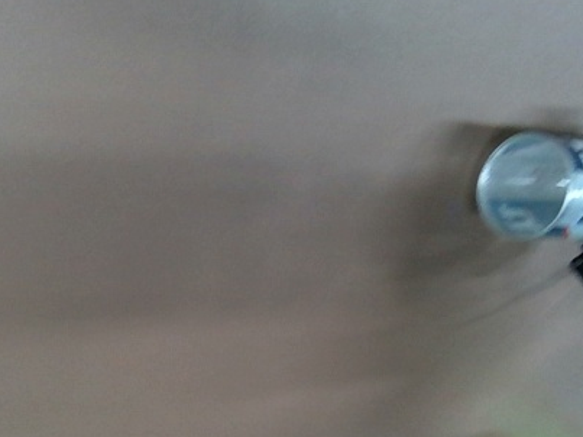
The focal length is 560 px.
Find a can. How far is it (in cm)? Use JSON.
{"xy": [546, 185], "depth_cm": 40.0}
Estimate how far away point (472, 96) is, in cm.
41.5
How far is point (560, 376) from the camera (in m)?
0.658
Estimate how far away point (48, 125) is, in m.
0.327
